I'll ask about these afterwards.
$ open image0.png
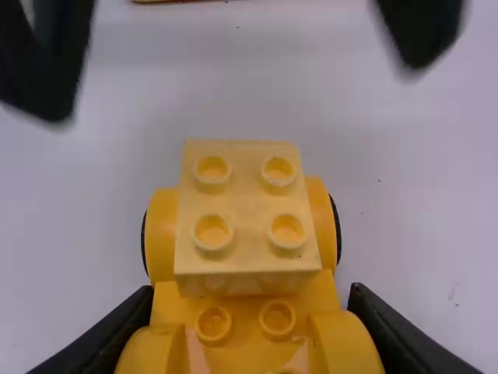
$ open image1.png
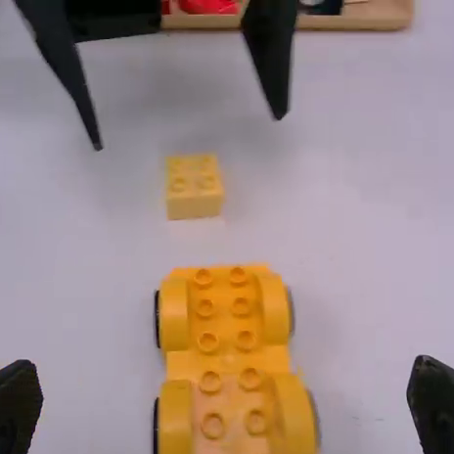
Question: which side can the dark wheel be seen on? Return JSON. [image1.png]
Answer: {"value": "left"}

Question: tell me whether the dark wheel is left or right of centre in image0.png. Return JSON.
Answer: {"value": "left"}

